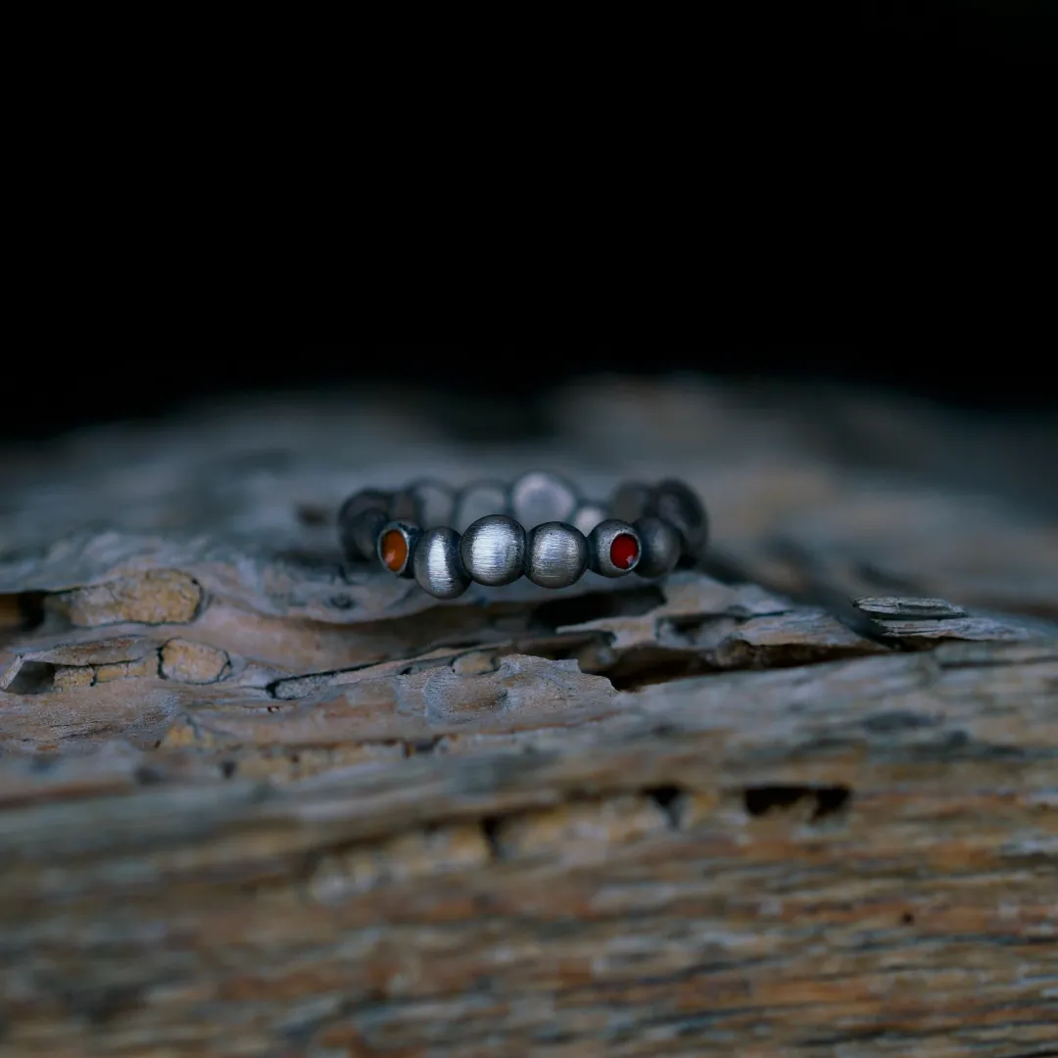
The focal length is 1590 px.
Q: How far is the silver bead at x=494, y=551 from me, looking through this camera?
A: That's 9.4 centimetres.
Q: How much distance lies between the beaded ring at x=523, y=531 and the silver bead at x=494, y=551, point to point?
A: Roughly 0.2 centimetres.
Q: Pixel x=759, y=793 is how far from the camera?
A: Around 7.8 centimetres.
Q: I'm checking: the beaded ring at x=523, y=531 further than 20 centimetres from the camera?
A: nope
Q: From this vantage point, how far off is pixel x=78, y=589?
A: It's about 9.6 centimetres away.
